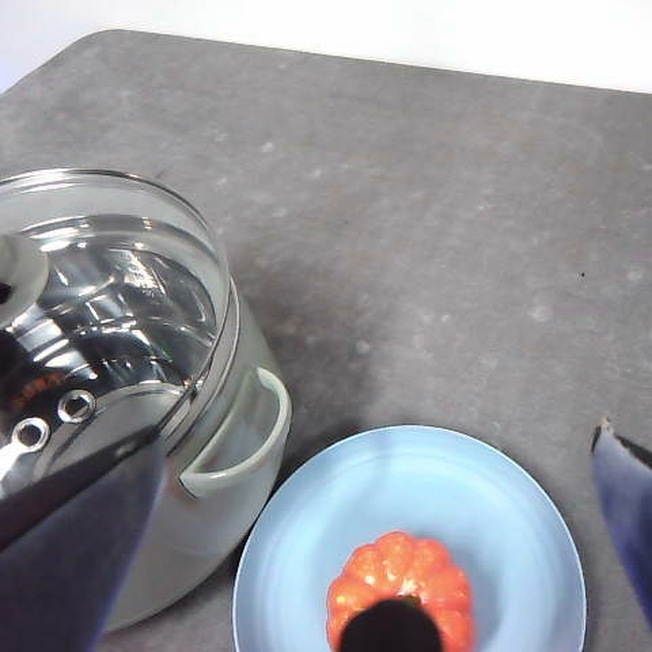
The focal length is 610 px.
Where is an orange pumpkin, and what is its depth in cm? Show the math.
Pixel: (404, 567)
Edge pixels: (329, 590), (470, 592)
Size in pixels = sqrt((470 - 329)**2 + (592 - 590)**2) = 141 px
Actual size ~ 7.4 cm
Distance = focal length * actual size / size in pixels = 610 * 7.4 / 141 = 32.0 cm
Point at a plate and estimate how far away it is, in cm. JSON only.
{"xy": [421, 481], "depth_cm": 41.0}
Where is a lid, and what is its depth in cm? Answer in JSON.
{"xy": [99, 342], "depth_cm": 45.0}
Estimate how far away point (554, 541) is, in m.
0.367
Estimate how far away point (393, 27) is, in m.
0.747
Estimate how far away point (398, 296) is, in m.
0.522
